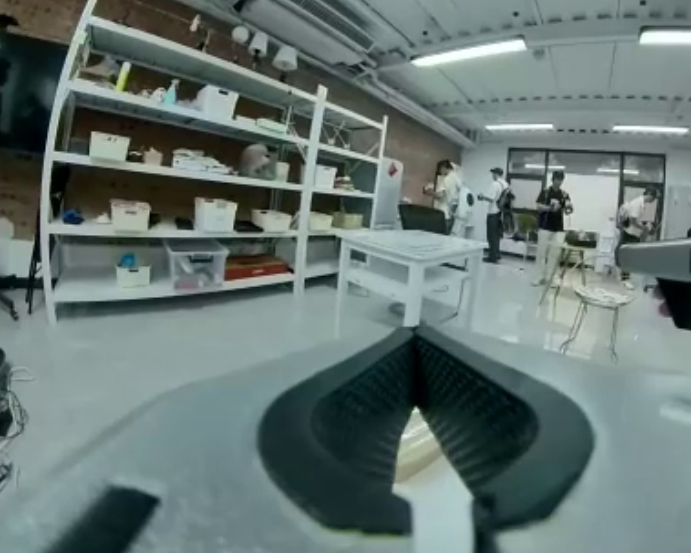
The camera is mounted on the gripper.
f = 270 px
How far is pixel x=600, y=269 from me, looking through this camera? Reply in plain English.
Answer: The image puts pixel x=600, y=269 at a depth of 4.00 meters.
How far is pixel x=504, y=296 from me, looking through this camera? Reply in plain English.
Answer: The image puts pixel x=504, y=296 at a depth of 3.15 meters.
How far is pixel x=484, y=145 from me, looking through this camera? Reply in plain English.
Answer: The image puts pixel x=484, y=145 at a depth of 5.50 meters.
